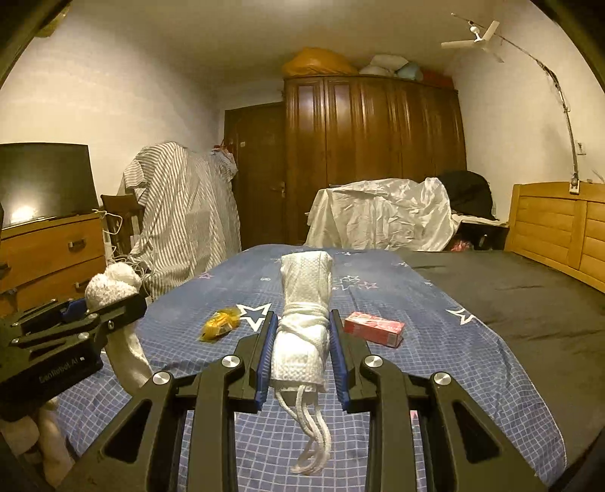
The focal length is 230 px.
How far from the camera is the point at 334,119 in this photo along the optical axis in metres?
1.906

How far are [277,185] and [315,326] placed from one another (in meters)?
2.633

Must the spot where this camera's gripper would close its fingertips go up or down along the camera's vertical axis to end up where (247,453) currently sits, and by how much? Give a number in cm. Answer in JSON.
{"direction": "down", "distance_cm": 17.3}

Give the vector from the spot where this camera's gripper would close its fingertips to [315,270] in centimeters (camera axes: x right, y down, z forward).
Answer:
(0.6, -3.1, -0.9)

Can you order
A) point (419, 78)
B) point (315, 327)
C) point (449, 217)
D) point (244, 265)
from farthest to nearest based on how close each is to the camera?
point (419, 78)
point (449, 217)
point (244, 265)
point (315, 327)

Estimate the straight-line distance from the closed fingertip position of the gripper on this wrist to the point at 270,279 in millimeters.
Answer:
649

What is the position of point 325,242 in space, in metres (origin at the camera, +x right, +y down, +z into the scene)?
(0.164, -0.119, 1.584)

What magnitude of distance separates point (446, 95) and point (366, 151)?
4.055 ft

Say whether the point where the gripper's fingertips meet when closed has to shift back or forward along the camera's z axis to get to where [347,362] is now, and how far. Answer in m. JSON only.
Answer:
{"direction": "back", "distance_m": 0.049}

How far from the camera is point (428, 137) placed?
71.01 inches

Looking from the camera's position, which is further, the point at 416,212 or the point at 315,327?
the point at 416,212

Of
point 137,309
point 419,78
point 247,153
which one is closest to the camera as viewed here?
point 137,309

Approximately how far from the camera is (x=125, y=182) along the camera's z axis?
122.6cm

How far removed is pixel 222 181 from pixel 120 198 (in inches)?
45.42

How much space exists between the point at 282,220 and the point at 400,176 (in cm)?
138.4

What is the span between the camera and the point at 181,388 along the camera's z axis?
0.220ft

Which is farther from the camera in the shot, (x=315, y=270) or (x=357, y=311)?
(x=357, y=311)

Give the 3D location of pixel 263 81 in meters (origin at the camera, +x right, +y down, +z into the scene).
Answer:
(-0.463, -2.191, 2.242)

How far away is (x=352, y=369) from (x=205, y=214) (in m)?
1.833

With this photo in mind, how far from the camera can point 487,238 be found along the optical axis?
1.244 m

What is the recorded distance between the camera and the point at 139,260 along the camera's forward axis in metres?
1.098

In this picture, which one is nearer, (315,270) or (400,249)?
(315,270)

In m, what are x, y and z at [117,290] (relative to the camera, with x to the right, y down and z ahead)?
(-0.143, 0.024, 0.139)

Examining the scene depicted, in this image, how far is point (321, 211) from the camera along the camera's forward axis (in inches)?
62.23

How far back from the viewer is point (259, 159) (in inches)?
99.86

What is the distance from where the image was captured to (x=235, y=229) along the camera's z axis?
233.1 cm

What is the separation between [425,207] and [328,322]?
171.4cm
